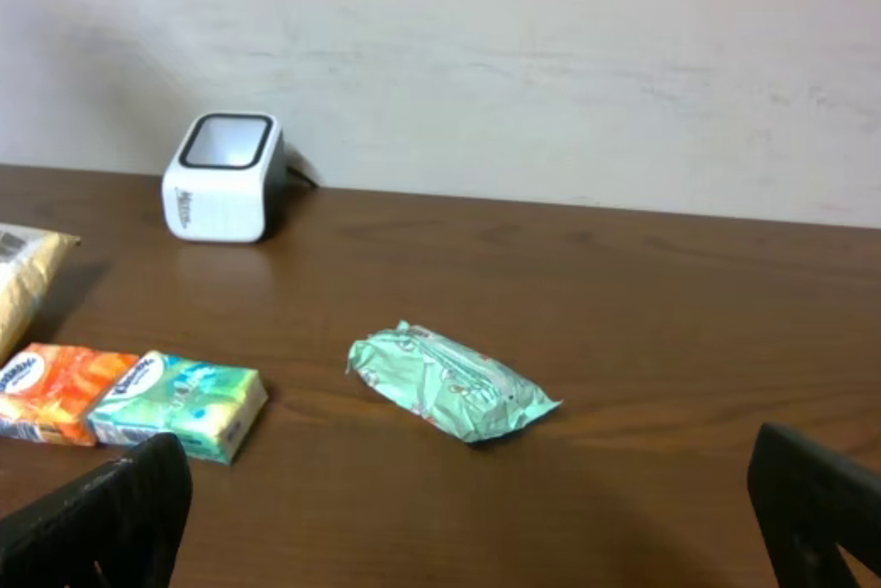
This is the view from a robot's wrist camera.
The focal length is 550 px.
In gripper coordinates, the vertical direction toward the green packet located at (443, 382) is down.
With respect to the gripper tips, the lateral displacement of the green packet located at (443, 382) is 1.0 cm left.
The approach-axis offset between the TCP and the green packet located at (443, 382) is 18.5 cm.
